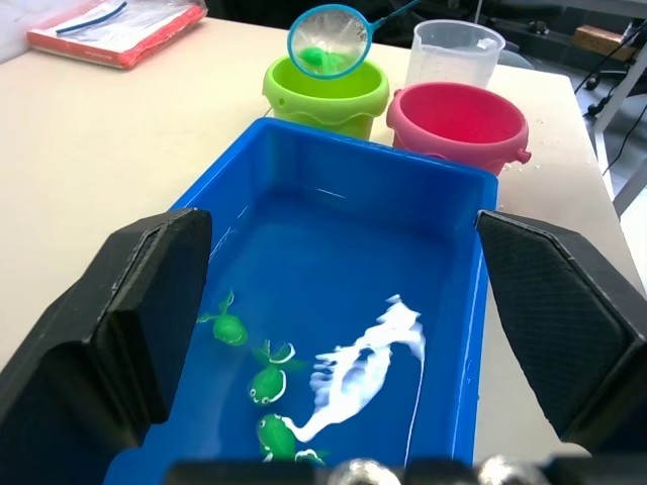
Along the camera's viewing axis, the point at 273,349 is 23.3 cm out.
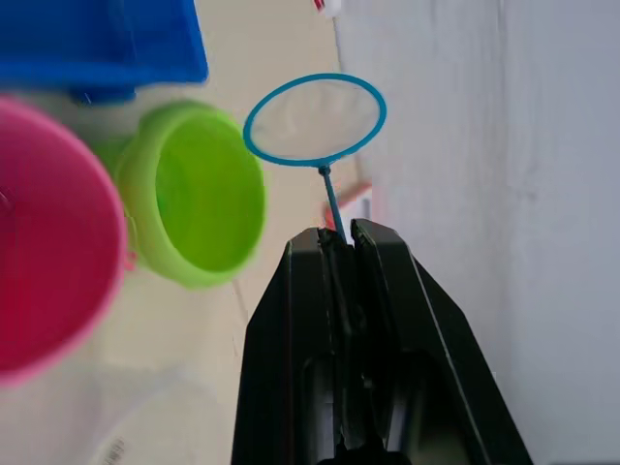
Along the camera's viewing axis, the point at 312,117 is 19.3 cm out.
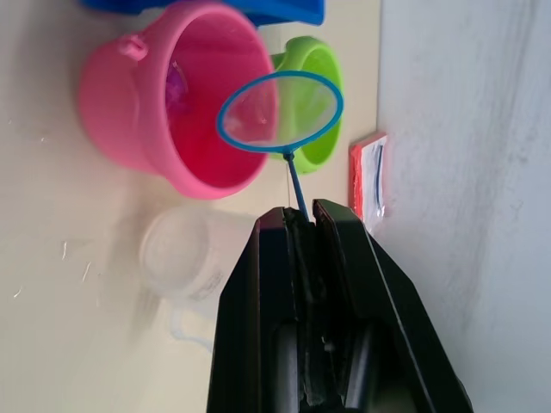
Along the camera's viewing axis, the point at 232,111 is 17.7 cm out.
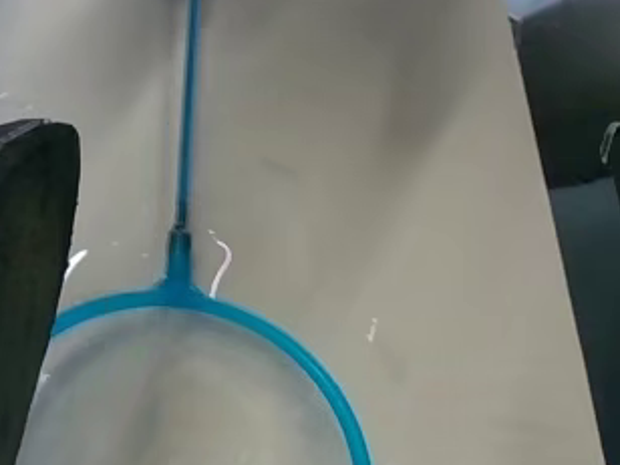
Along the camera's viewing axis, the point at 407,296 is 18.0 cm out.
